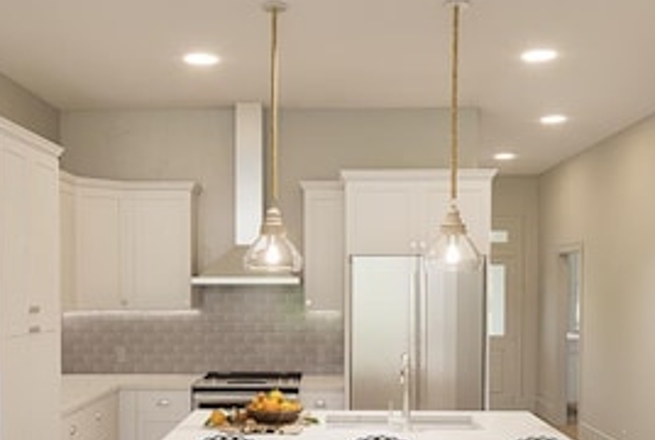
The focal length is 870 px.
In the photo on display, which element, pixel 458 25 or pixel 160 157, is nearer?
pixel 458 25

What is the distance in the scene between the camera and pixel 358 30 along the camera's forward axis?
15.7ft

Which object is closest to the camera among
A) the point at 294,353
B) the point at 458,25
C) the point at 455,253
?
the point at 455,253

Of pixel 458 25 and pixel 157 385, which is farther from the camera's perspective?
pixel 157 385

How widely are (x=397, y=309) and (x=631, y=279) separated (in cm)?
282

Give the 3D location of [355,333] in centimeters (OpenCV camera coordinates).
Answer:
(19, 77, 582)

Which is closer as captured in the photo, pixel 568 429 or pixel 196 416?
pixel 196 416

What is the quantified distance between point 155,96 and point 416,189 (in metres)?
2.00

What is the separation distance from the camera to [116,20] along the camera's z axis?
4.61 metres

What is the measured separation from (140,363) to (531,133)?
3971mm

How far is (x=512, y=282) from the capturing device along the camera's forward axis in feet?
35.1

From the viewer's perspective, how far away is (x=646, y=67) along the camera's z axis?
18.6 feet

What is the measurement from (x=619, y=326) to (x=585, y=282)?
1.09m

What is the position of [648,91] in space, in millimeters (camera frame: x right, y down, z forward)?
(2274, -890, 6372)

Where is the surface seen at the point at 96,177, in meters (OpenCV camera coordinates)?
(-1.79, -0.32, 6.78)

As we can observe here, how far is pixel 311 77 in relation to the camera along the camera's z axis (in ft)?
19.0

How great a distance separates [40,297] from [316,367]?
8.84 ft

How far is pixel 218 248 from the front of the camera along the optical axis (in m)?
6.70

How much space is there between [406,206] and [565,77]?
52.5 inches

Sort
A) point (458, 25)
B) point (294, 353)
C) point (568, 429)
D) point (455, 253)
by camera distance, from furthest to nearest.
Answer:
point (568, 429) → point (294, 353) → point (458, 25) → point (455, 253)

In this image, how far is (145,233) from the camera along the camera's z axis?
6.41 m

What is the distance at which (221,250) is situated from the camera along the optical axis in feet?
22.0

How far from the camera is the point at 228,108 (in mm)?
6772
